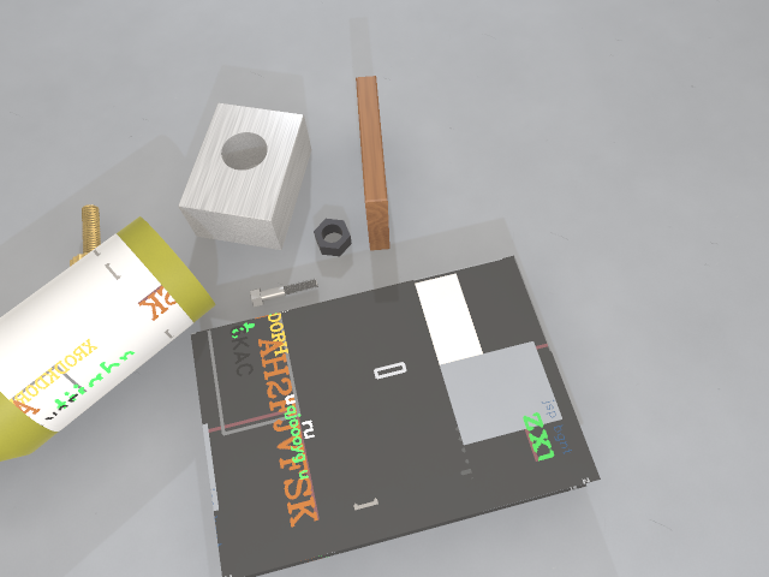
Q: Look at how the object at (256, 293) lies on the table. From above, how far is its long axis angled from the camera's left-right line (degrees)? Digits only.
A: 15
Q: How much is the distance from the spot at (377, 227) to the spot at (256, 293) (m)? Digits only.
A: 0.08
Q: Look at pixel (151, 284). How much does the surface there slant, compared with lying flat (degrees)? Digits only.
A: 35
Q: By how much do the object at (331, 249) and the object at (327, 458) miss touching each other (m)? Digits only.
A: 0.04
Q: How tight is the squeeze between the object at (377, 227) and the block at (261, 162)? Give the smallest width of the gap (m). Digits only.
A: 0.03
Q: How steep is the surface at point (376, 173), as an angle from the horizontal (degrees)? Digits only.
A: 0
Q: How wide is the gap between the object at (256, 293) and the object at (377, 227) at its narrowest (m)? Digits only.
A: 0.04
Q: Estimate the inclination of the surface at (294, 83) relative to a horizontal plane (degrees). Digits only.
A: 0
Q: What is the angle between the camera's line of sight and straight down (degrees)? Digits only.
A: 25
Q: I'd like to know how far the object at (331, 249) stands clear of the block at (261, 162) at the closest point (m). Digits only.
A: 0.02
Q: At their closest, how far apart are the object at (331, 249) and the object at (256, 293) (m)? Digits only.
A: 0.02
